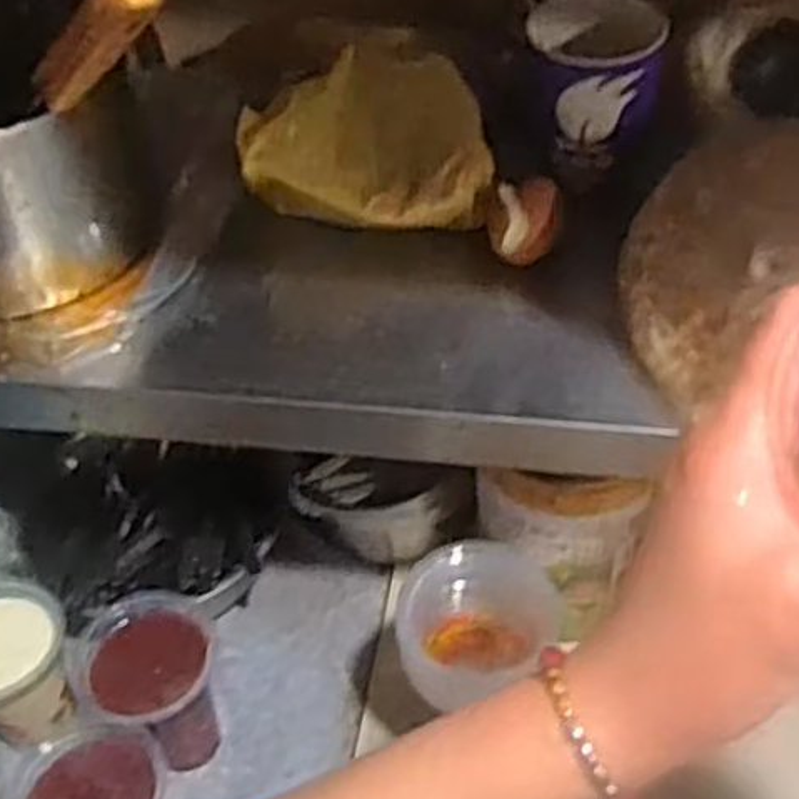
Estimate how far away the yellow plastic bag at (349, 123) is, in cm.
67.7
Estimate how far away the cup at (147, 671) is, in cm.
74.2
